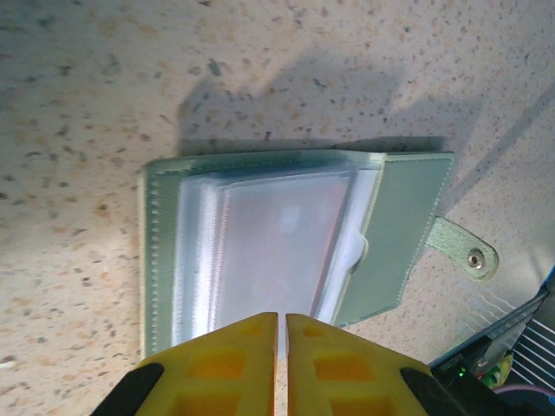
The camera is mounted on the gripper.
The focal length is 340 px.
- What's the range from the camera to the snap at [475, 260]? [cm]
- About 18.1 centimetres from the camera.
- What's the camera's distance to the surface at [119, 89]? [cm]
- Approximately 8.5 centimetres.
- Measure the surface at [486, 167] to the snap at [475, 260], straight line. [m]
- Roughly 0.078 metres in a straight line.
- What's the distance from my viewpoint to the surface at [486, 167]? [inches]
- Roughly 8.8 inches from the viewpoint.
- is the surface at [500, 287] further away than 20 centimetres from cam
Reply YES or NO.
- YES
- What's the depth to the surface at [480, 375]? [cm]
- It's roughly 49.9 centimetres from the lens.
